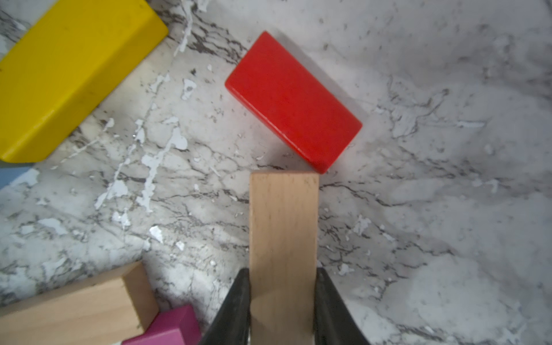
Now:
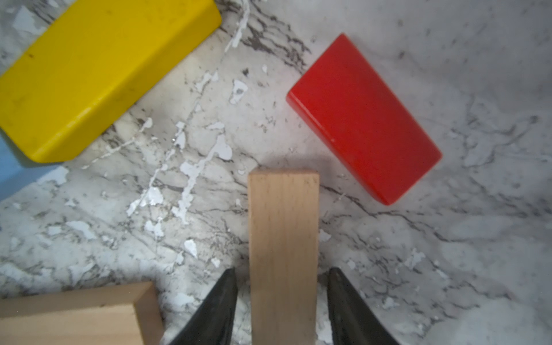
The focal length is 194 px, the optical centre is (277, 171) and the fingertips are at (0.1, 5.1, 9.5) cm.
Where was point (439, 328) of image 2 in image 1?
[394, 289]
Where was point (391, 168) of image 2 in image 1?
[318, 140]
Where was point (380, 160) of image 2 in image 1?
[308, 134]
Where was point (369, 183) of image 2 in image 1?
[304, 155]
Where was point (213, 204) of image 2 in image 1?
[173, 191]
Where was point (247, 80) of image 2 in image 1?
[195, 79]
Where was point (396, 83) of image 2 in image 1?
[324, 70]
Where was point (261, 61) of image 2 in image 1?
[206, 61]
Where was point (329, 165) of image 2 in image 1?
[275, 146]
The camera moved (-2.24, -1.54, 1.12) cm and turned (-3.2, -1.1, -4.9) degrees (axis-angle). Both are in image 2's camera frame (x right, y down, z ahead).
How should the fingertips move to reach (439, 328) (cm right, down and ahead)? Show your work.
Match in image 1: (394, 289)
Lens distortion: small
With the camera's turn undone = (394, 289) rotated by (3.2, 1.1, 4.9) degrees = (385, 285)
Disparity in x = 385 − 439 = -54 px
Pixels from centre = 385 − 277 = 108 px
Depth = (focal length × move right − pixels from centre × move ahead) ÷ disparity = (194 × (-2.24) − 108 × 1.12) ÷ (-54) = (-434.56 − 120.96) ÷ (-54) = -555.52 ÷ (-54) = 10.3 cm
Right of the camera ≈ 8.7 cm
Down from the camera ≈ 7.9 cm
From the fingertips = (right, down, depth) − fingertips = (8.7, 7.9, 10.3) − (0.1, 5.1, 9.5) = (8.6, 2.8, 0.8) cm
Between the fingers? no
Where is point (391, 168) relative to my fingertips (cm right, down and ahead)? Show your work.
Match in image 1: (318, 140)
Lens distortion: small
With the camera's turn undone = (318, 140) rotated by (3.2, 1.1, 4.9) degrees = (325, 132)
Disparity in x = 325 − 391 = -66 px
Pixels from centre = 325 − 277 = 48 px
Depth = (focal length × move right − pixels from centre × move ahead) ÷ disparity = (194 × (-2.24) − 48 × 1.12) ÷ (-66) = (-434.56 − 53.76) ÷ (-66) = -488.32 ÷ (-66) = 7.4 cm
Right of the camera = (x − centre x) × depth ÷ focal length = (391 − 277) × 7.4 ÷ 194 = 4.3 cm
Down from the camera = (y − centre y) × depth ÷ focal length = (168 − 171) × 7.4 ÷ 194 = -0.1 cm
From the fingertips = (right, down, depth) − fingertips = (4.3, -0.1, 7.4) − (0.1, 5.1, 9.5) = (4.2, -5.2, -2.1) cm
Between the fingers? no
